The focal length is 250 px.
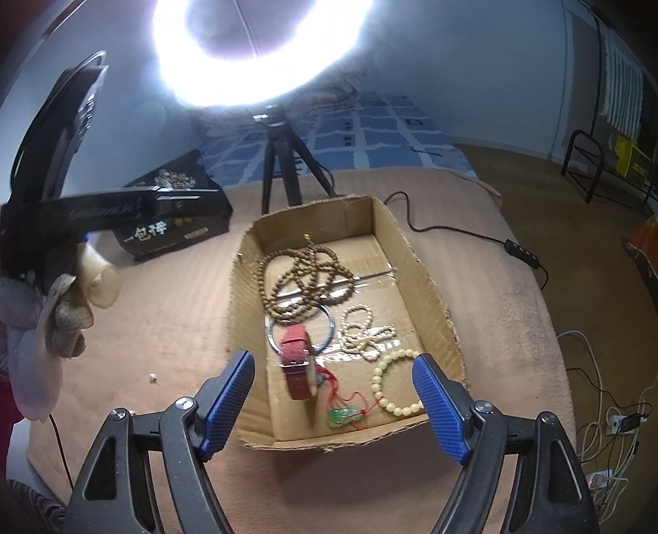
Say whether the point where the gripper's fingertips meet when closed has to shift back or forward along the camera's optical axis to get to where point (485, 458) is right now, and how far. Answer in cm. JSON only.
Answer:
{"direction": "back", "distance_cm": 7.9}

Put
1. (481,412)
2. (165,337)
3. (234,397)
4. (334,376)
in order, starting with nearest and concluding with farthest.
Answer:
(481,412) < (234,397) < (334,376) < (165,337)

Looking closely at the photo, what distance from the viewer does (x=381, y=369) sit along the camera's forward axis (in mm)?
216

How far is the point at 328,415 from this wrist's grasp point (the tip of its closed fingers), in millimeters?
104

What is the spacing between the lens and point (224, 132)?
0.898 metres

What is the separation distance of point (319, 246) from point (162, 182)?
0.941 feet

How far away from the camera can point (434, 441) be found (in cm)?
17.7

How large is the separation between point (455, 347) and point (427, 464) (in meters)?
0.108

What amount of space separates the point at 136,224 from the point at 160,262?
88mm

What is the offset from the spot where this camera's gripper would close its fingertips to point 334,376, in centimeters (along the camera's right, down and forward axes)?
(0.2, 4.6, 9.2)

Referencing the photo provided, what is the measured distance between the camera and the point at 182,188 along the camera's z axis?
1.121ft

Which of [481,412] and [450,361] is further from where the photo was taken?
[450,361]

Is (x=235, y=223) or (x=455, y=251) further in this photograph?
(x=235, y=223)

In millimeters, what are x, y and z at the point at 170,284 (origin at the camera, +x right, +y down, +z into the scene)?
(-257, -1, 345)

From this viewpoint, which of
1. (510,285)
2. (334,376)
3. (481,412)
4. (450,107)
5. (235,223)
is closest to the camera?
(481,412)

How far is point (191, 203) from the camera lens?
35.0 centimetres

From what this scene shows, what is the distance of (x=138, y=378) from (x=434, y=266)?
0.414 m

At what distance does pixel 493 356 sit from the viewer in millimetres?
213

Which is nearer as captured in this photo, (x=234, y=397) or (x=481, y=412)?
(x=481, y=412)

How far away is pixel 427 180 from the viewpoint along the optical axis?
0.423 metres

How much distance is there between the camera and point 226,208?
0.404 metres

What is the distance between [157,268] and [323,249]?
1.010ft

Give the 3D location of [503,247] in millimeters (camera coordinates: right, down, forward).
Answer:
(250, -54, 302)

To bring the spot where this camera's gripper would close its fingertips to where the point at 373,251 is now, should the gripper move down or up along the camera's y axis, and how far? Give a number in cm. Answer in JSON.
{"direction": "up", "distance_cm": 7.9}

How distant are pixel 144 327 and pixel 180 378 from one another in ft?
0.408

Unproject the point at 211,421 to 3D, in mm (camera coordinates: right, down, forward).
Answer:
(-40, 46, 69)

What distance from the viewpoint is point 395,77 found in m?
1.048
